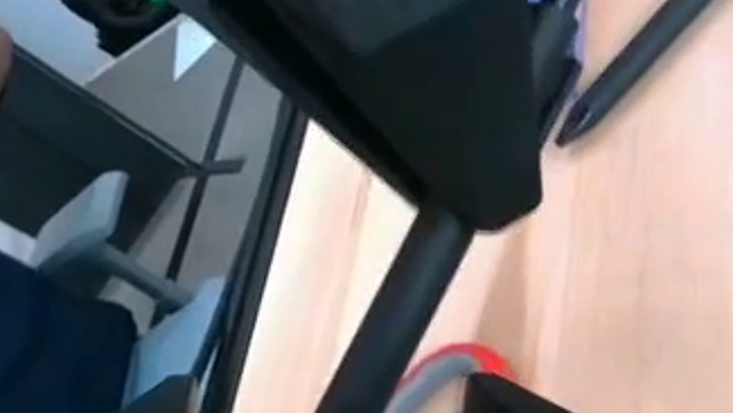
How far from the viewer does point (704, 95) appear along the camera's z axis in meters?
0.225

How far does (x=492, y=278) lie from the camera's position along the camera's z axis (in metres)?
0.240

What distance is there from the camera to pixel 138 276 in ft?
3.413

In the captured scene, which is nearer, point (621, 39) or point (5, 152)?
point (621, 39)

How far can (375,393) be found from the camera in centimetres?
11.2

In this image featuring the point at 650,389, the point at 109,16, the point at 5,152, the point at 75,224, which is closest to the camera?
the point at 650,389

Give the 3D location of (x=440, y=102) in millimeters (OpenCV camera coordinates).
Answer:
(10, -14, 105)

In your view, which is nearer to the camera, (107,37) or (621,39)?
(621,39)

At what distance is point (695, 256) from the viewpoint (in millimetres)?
201

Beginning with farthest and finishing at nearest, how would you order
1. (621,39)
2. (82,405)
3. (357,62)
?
1. (82,405)
2. (621,39)
3. (357,62)

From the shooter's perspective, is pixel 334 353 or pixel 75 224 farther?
pixel 75 224

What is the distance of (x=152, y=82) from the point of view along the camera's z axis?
2.867 m

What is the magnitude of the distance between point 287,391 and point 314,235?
0.230 ft

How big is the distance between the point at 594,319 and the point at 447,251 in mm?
108

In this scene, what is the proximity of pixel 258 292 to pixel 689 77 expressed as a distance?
0.182 metres

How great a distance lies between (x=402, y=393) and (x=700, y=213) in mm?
98

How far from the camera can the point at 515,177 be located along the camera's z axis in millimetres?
116

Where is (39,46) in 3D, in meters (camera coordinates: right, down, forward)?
(-0.930, -0.457, 2.014)

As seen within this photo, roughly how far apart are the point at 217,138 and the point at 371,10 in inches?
87.70

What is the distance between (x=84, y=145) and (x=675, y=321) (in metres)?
2.091

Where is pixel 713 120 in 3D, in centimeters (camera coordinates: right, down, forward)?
(9.5, -2.3, 21.9)

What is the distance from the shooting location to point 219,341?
0.319 m

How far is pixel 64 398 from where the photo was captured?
0.730 meters
